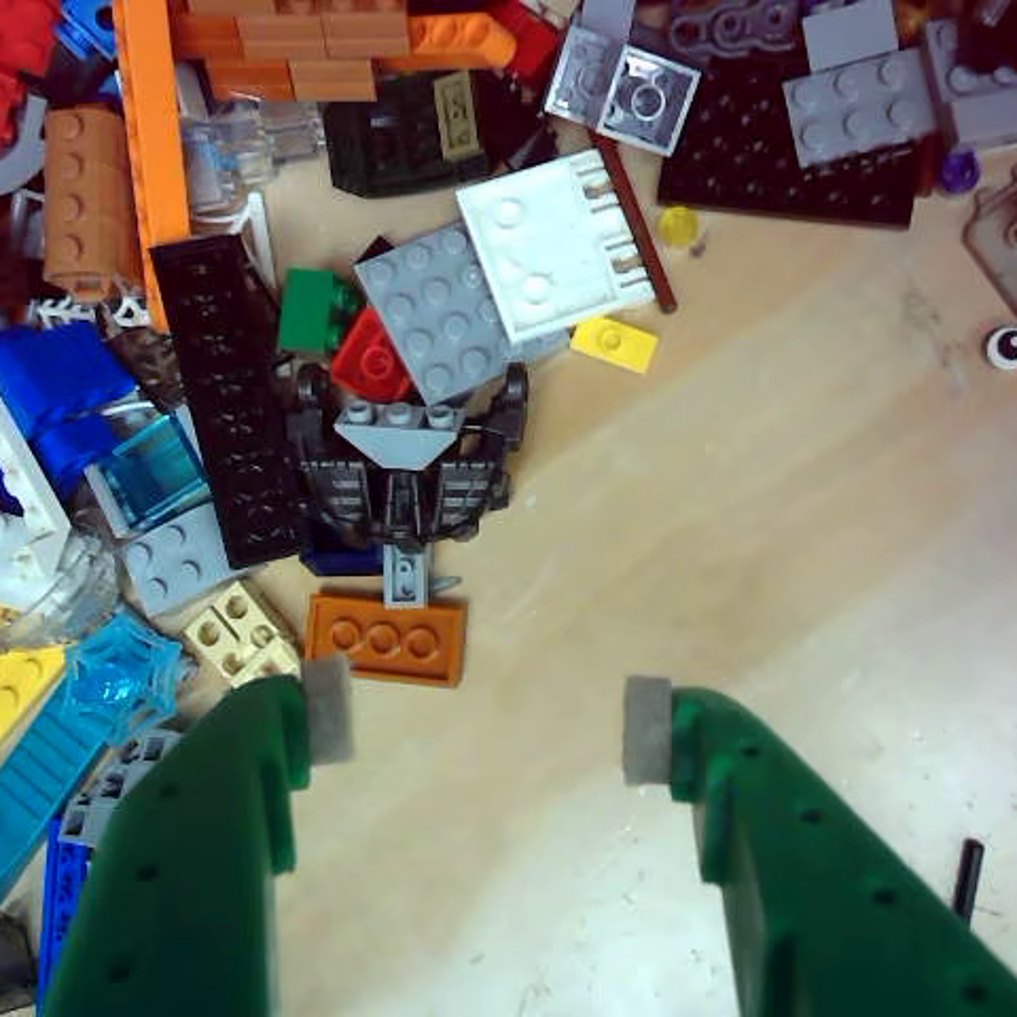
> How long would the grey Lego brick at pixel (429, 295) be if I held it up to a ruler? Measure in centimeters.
4 centimeters
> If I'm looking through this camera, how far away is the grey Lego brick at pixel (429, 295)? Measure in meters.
0.19 meters
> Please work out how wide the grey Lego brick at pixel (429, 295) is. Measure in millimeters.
28 millimeters
